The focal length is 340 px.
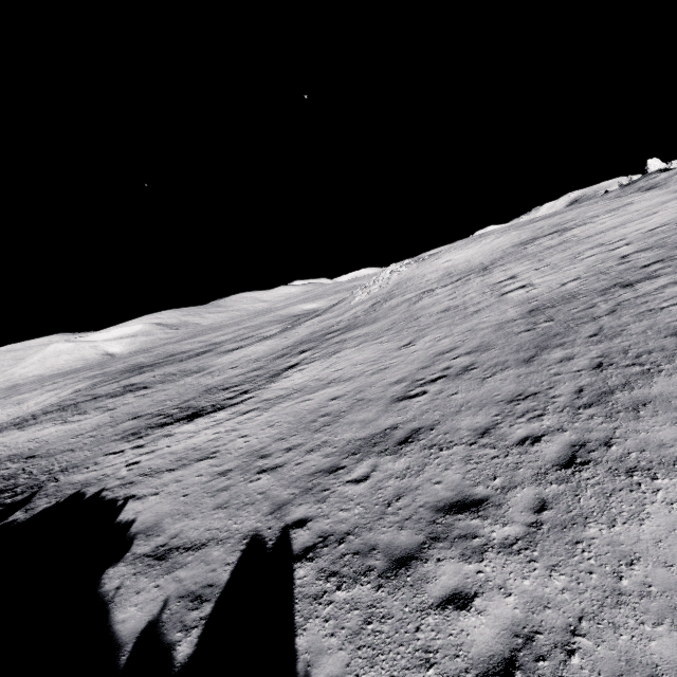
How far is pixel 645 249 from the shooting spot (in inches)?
659

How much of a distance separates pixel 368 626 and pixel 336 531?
228cm

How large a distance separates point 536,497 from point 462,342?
9.76m

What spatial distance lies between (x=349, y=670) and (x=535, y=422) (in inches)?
256

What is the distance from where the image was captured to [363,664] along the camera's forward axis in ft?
15.9

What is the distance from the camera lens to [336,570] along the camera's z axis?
21.4 ft

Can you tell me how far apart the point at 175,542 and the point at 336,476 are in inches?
185

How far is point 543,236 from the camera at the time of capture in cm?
3084

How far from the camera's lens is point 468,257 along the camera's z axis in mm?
34812

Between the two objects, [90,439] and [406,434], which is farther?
[90,439]

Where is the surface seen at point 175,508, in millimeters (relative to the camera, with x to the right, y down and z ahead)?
(-5311, 5517, 11000)

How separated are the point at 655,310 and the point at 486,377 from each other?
577 centimetres

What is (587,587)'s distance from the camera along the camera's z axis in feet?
15.6

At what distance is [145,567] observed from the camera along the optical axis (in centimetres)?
856

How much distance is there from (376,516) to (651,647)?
4.59m

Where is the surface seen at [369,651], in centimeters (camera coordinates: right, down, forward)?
(46, 461, 499)

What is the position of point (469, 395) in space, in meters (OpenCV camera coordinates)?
(4.23, 1.83, 10.97)

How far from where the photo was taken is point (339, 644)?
5227 mm

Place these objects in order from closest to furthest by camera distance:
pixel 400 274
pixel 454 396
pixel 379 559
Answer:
pixel 379 559 → pixel 454 396 → pixel 400 274

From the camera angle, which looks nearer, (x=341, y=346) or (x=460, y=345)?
(x=460, y=345)

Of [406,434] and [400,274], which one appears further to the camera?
[400,274]

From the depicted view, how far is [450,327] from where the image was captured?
18.3 m

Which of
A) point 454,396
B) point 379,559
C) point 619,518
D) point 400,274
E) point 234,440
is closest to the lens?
point 619,518
